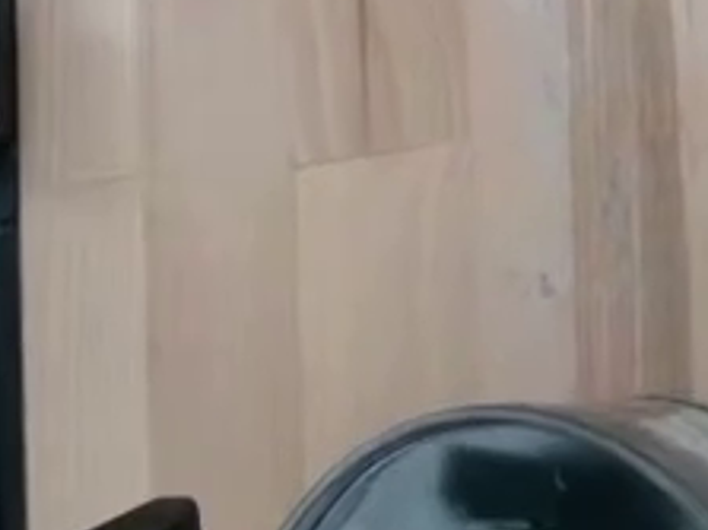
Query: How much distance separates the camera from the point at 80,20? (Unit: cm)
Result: 30.1 cm
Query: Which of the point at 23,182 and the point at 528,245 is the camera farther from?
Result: the point at 23,182
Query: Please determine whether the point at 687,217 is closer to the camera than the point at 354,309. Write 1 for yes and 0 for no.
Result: 1
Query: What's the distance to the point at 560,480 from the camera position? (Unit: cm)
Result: 12.3 cm
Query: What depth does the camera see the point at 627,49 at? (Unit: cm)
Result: 21.7 cm
